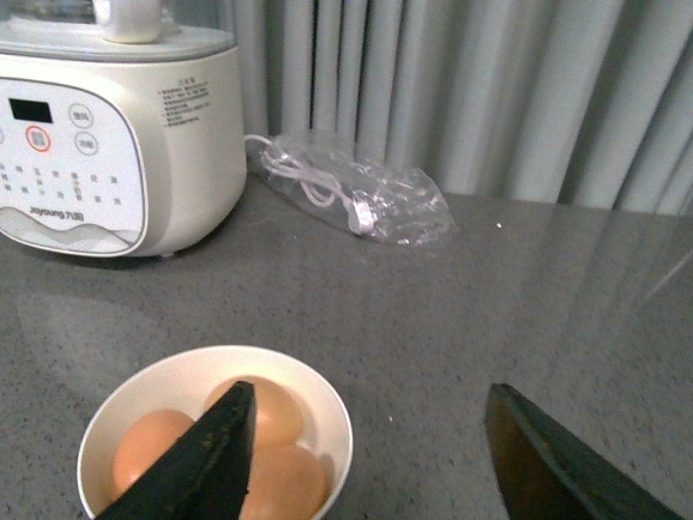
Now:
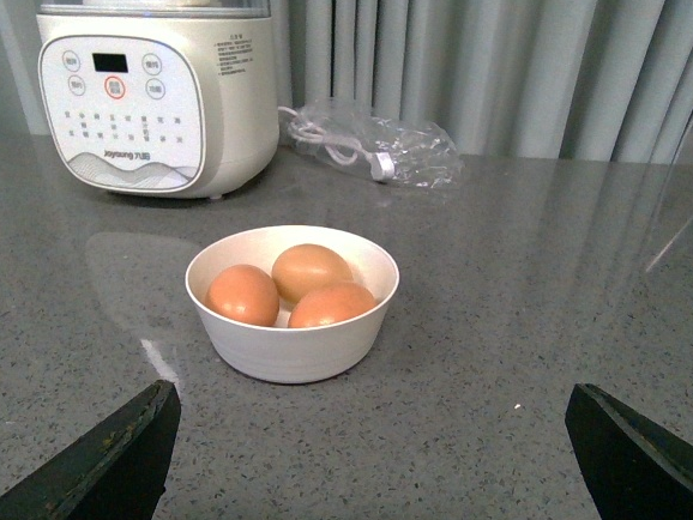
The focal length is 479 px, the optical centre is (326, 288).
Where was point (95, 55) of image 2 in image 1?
[12, 101]
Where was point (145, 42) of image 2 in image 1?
[71, 90]
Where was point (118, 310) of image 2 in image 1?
[16, 443]
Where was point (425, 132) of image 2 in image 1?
[409, 182]
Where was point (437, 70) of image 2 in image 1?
[428, 100]
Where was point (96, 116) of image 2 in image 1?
[18, 169]
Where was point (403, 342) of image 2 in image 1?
[358, 508]
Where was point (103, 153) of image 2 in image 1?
[29, 210]
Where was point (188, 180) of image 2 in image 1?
[130, 245]
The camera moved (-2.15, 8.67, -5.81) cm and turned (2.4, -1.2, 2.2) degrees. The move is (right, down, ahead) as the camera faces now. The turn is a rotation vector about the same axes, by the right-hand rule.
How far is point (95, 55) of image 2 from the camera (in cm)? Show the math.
Match in image 1: (12, 101)
Lens distortion: small
With the camera's turn undone = (12, 101) rotated by (-2.4, 1.2, -2.2) degrees = (24, 138)
Disparity in y = 138 - 55 = 83 px
Pixels from centre = 138 - 288 = -150 px
Depth = (focal length · move down - pixels from centre · move ahead) / disparity = (479 · 8.67 - (-150) · (-5.81)) / 83 = (4152.93 - 871.5) / 83 = 3281.43 / 83 = 39.5 cm
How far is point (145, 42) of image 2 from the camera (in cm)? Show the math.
Match in image 1: (71, 90)
Lens distortion: small
With the camera's turn undone = (71, 90) rotated by (-2.4, 1.2, -2.2) degrees = (81, 125)
Disparity in y = 125 - 42 = 83 px
Pixels from centre = 125 - 288 = -163 px
Depth = (focal length · move down - pixels from centre · move ahead) / disparity = (479 · 8.67 - (-163) · (-5.81)) / 83 = (4152.93 - 947.03) / 83 = 3205.9 / 83 = 38.6 cm
